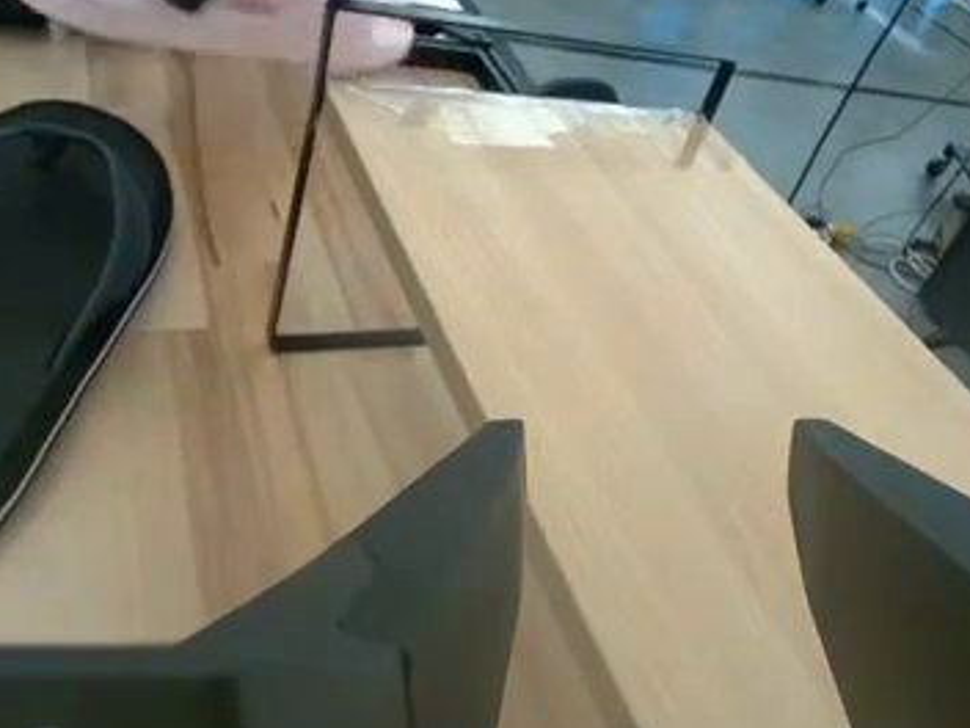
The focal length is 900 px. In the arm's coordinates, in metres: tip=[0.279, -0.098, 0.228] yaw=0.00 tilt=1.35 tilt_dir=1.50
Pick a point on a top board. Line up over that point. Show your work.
Top board: pixel (621, 318)
Spot straight below the gripper: below the image
Offset right in the image ≈ 0.030 m
Offset up in the image ≈ 0.171 m
Image right, in the arm's axes = (cos(yaw), sin(yaw)) = (cos(0.00), sin(0.00)) = (1.000, 0.000)
Image up, in the arm's axes = (-sin(yaw), cos(yaw)) = (0.000, 1.000)
Move = offset right × image right + offset up × image up = 0.030 × (1.000, 0.000) + 0.171 × (0.000, 1.000) = (0.030, 0.171) m
Target = tip + move = (0.279, -0.098) + (0.030, 0.171) = (0.309, 0.073) m
Length of the move = √(0.030² + 0.171²) = 0.174 m
Lined up to begin with (within 0.02 m)? 0.174 ≥ 0.02, so no
